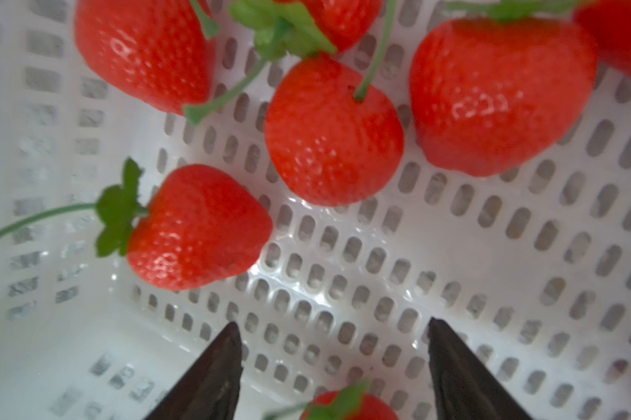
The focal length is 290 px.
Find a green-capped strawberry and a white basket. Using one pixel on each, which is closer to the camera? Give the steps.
Green-capped strawberry: at (502, 73), depth ≈ 6.0 cm
White basket: at (590, 261), depth ≈ 9.5 cm
Comparison: 6.0 < 9.5
Closer: green-capped strawberry
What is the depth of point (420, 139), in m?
0.08
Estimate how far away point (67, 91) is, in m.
0.10
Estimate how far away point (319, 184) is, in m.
0.07
